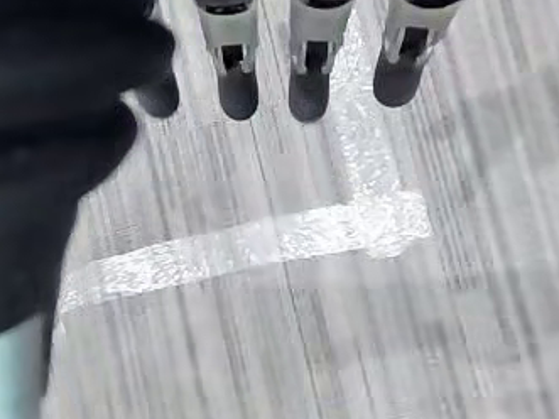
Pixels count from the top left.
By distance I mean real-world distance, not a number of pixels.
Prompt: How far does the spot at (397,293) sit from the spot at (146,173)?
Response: A string stretched from the spot at (146,173) to the spot at (397,293) would measure 327 mm.

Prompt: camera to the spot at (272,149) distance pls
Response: Measured from the camera, the spot at (272,149) is 612 mm away.

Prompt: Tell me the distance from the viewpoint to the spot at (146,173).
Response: The spot at (146,173) lies at roughly 650 mm from the camera.

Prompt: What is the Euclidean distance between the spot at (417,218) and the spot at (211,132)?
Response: The segment joining the spot at (417,218) and the spot at (211,132) has a length of 251 mm.

